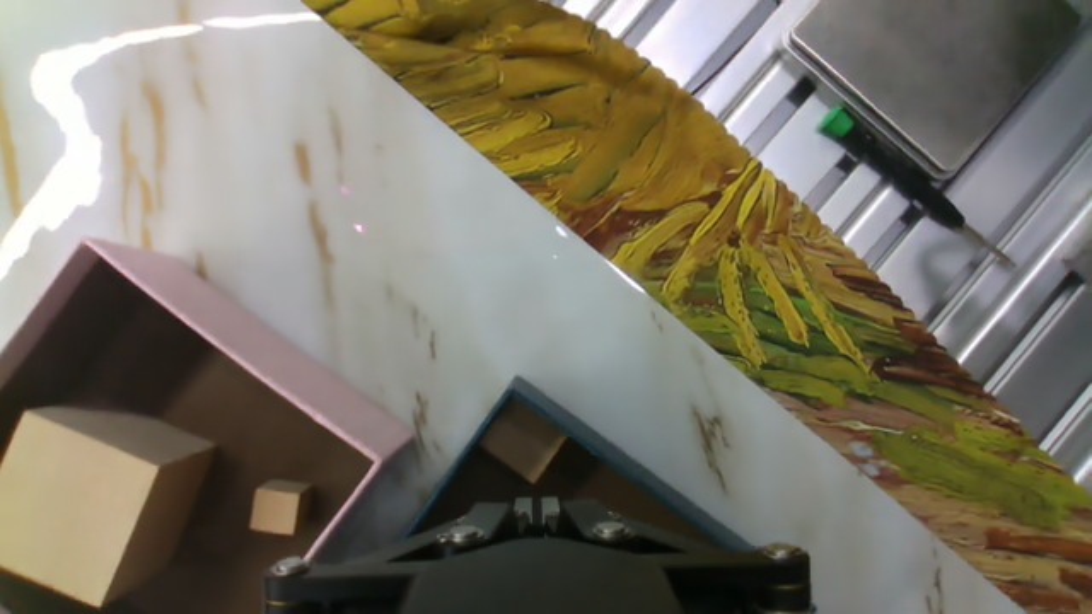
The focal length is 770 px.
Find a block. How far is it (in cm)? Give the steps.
Location: (282, 497)
Edges: (253, 503), (307, 511)
Size in pixels = √((307 − 253)² + (511 − 503)²) = 55 px
Real size ≈ 2.4 cm
Distance from the camera = focal length × real size ÷ size in pixels = 770 × 2.4 ÷ 55 = 33.6 cm
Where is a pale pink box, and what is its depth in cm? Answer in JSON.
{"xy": [133, 341], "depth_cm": 36.4}
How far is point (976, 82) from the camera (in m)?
0.361
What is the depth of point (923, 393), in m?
0.369
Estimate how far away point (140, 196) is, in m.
0.368
